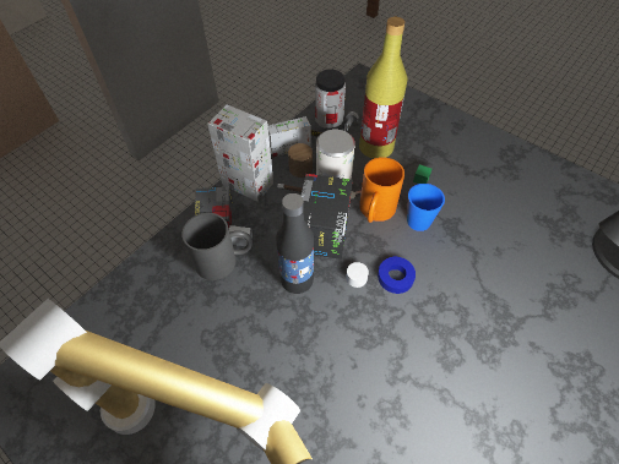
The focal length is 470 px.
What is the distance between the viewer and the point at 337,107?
3.354 ft

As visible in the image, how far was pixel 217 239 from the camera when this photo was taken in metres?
0.884

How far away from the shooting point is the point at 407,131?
42.12 inches

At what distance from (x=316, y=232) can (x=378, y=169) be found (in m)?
0.191

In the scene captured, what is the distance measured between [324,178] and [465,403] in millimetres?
438

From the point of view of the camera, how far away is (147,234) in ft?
6.755

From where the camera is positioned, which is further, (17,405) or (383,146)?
(383,146)

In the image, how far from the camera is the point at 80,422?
72.5 cm

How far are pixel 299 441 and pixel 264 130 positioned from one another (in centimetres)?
52.0

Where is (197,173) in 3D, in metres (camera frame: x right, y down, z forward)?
(-0.536, -0.286, 2.254)

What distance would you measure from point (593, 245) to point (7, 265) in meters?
2.106

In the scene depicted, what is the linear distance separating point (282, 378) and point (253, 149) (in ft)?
1.295

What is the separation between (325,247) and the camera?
33.83 inches

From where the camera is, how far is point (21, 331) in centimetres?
46.8

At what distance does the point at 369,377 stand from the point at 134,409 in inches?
14.15

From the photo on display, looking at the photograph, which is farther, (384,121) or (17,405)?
(384,121)

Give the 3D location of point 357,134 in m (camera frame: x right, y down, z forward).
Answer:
(0.109, -0.223, 1.066)

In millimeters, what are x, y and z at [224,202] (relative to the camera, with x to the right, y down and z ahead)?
(-163, -58, 907)

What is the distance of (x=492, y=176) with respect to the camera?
0.994m

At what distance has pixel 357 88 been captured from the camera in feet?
3.785
